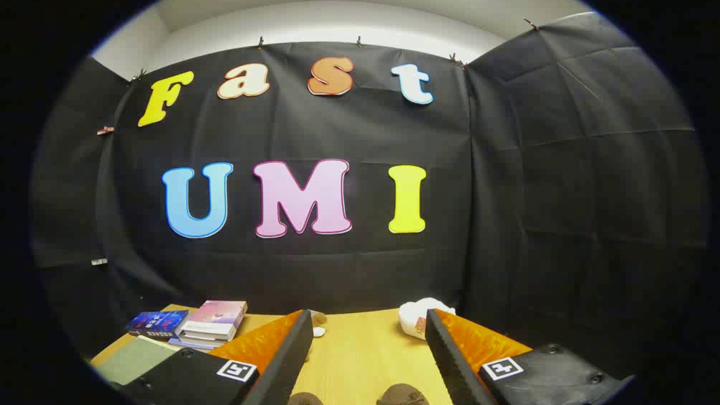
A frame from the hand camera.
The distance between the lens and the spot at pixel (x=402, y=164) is ninety-four centimetres.
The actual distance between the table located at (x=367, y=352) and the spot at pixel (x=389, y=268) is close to forty-five centimetres.
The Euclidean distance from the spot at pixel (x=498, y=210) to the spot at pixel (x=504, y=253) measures twenty-two centimetres.
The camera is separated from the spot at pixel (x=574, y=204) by fifty-seven centimetres.
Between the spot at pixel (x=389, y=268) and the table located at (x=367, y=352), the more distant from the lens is the spot at pixel (x=389, y=268).
